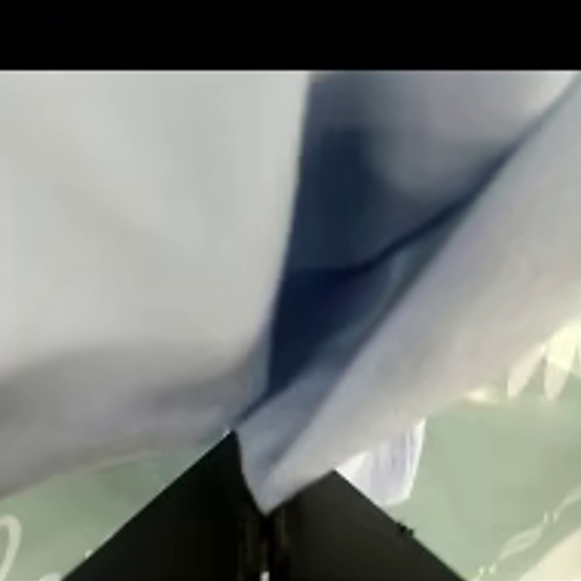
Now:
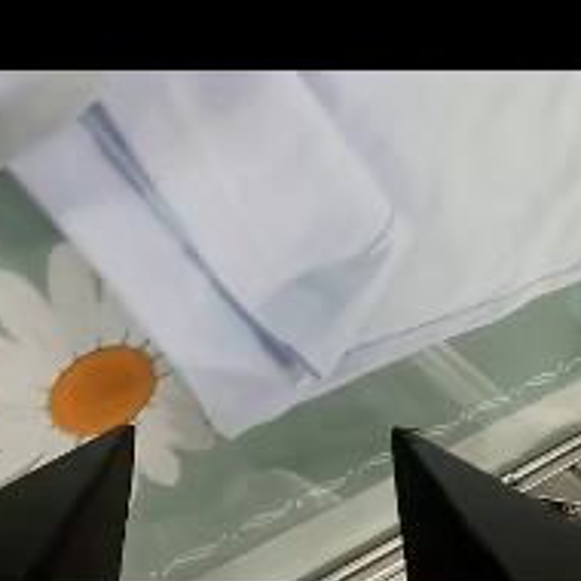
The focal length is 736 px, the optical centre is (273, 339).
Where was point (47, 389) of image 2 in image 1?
out of view
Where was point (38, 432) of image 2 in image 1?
out of view
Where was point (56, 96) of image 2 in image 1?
out of view
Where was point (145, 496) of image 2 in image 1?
out of view
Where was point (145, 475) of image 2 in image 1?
out of view
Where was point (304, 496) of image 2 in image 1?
out of view
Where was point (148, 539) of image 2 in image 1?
out of view
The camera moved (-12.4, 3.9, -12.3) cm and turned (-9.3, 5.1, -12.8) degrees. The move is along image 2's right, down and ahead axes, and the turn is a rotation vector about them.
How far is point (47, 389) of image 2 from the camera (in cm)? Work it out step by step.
Match in image 1: out of view, so can't triangulate
Depth: about 24.1 cm
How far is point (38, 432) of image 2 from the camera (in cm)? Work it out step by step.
Match in image 1: out of view, so can't triangulate
Depth: about 24.9 cm
